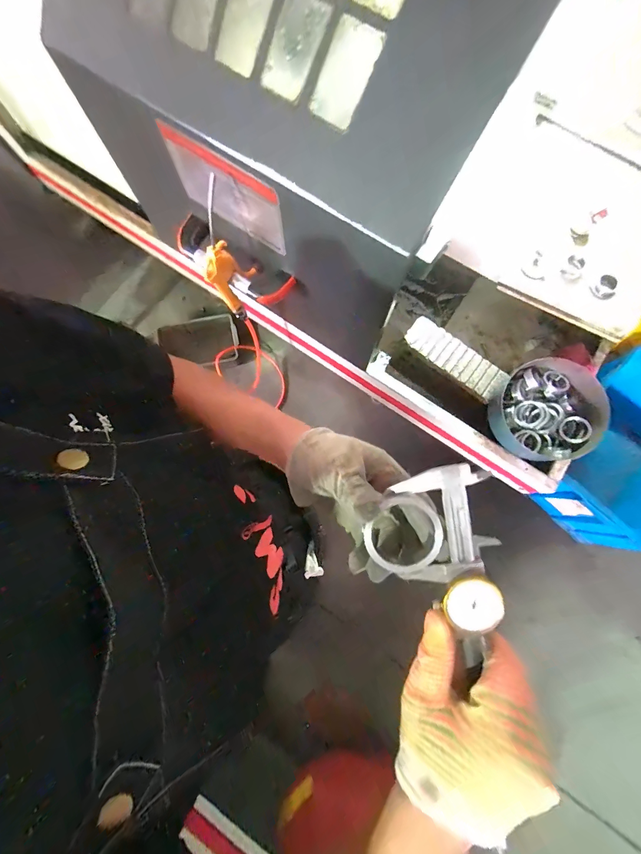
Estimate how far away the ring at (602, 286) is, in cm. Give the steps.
Opposite edges: (615, 277), (595, 298)
Real size: about 5.7 cm
Size in the image = sqrt((615 - 595)^2 + (298 - 277)^2) = 29 px
Focal length: about 340 px
Distance = focal length * real size / size in the image = 340 * 5.7 / 29 = 66.8 cm
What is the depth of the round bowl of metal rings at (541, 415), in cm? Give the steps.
Opposite edges: (487, 409), (610, 409)
Real size: about 25.1 cm
Size in the image = 610 - 487 = 123 px
Distance = focal length * real size / size in the image = 340 * 25.1 / 123 = 69.4 cm
